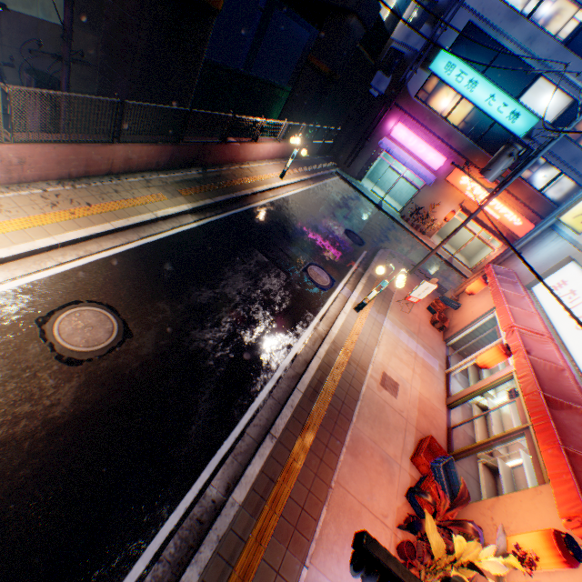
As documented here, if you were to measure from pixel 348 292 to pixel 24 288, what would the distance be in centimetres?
990

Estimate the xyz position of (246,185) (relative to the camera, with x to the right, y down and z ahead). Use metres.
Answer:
(-2.01, -4.79, 13.26)

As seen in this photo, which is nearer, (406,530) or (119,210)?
(406,530)

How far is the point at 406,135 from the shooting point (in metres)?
21.9

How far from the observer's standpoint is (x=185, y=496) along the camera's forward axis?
4.84 metres

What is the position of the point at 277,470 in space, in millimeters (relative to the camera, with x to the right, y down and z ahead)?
(-257, 3505, 5680)

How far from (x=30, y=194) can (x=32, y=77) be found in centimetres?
401

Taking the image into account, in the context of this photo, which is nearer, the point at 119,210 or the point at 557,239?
the point at 119,210

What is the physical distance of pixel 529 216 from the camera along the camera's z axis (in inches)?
816

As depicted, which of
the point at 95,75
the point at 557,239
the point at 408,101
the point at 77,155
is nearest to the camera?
the point at 77,155

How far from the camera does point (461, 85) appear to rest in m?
19.3

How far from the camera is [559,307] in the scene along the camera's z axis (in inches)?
350

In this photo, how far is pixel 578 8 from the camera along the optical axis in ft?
53.9

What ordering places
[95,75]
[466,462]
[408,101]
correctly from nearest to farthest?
[466,462], [95,75], [408,101]

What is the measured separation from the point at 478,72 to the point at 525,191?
846 centimetres

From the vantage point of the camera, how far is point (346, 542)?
5.45 meters

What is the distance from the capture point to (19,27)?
1338cm

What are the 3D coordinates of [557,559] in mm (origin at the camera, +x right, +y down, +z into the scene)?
(3830, 3856, 4176)

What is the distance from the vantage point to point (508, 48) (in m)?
17.8

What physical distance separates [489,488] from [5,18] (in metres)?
25.7

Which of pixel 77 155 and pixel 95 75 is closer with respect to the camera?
pixel 77 155

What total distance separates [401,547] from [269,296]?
21.9ft

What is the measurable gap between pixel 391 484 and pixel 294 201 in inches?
506
